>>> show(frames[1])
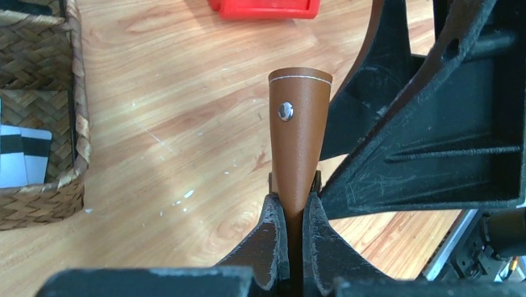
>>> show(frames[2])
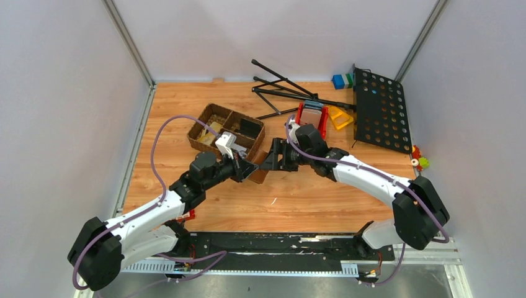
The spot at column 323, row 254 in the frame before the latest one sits 3.3 inches from the camera.
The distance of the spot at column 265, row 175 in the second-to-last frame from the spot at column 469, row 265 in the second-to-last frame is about 11.6 inches.
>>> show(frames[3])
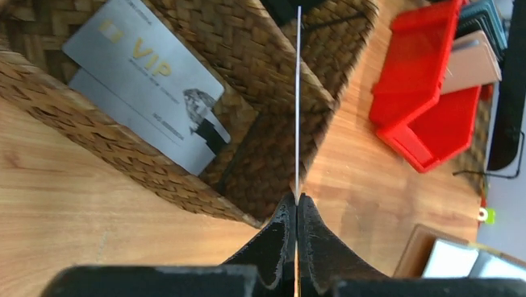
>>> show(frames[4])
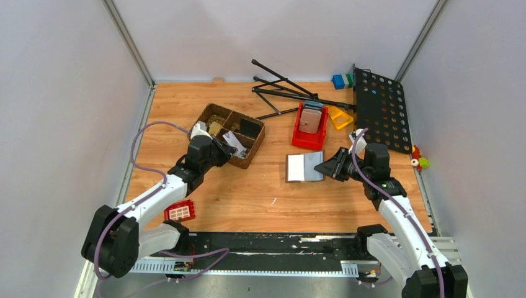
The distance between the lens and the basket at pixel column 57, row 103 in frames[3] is 5.6 inches.
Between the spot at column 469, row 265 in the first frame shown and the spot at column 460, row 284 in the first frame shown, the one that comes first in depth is the spot at column 460, row 284 in the first frame shown.
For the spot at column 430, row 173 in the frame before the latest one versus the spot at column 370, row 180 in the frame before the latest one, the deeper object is the spot at column 430, row 173 in the frame before the latest one.
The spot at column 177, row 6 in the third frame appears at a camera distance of 8.5 inches.
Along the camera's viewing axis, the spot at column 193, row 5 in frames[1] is 13.8 inches out.
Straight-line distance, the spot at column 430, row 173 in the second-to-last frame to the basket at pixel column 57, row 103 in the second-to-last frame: 19.5 inches.
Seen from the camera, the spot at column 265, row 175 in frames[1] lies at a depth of 12.7 inches.
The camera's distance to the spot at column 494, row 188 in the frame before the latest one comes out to 27.7 inches.
